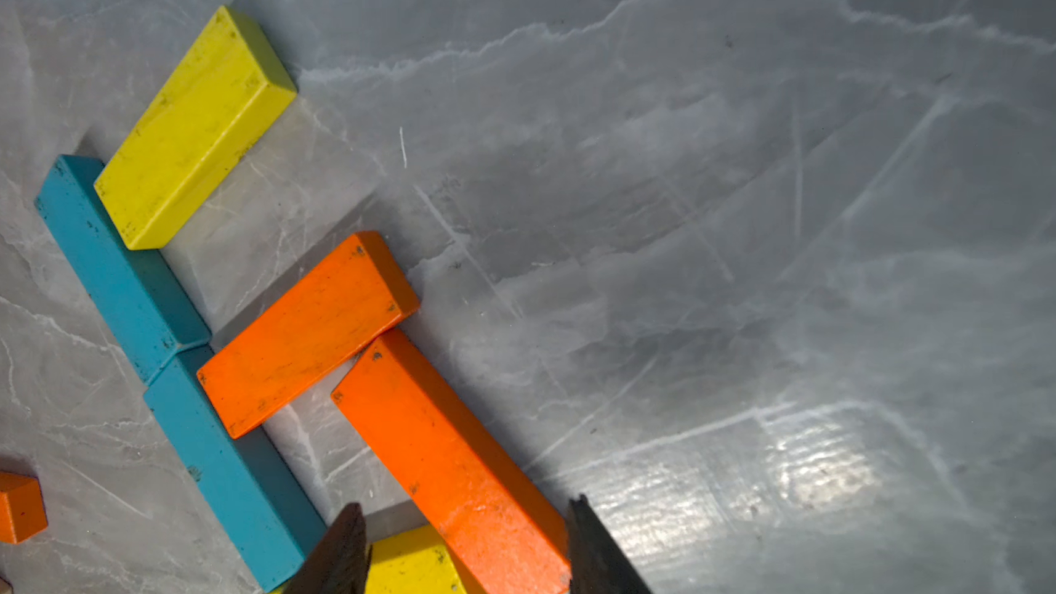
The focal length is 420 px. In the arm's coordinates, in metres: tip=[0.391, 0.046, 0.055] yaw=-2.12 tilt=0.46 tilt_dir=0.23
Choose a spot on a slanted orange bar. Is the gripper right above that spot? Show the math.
Slanted orange bar: at (451, 453)
Where the gripper would land: (515, 437)
Gap right in the image: about -0.016 m
Gap up in the image: about -0.002 m
Image right, in the arm's axes = (cos(yaw), sin(yaw)) = (cos(-2.12), sin(-2.12)) = (-0.522, -0.853)
Image up, in the arm's axes = (-sin(yaw), cos(yaw)) = (0.853, -0.522)
Move = gap right * image right + gap up * image up = -0.016 * (-0.522, -0.853) + (-0.002) * (0.853, -0.522) = (0.007, 0.015) m
New position = tip + move = (0.391, 0.046) + (0.007, 0.015) = (0.398, 0.061) m
Distance to move = sqrt(0.007^2 + 0.015^2) = 0.017 m
Lined up (within 0.02 m)? 0.017 < 0.02, so yes
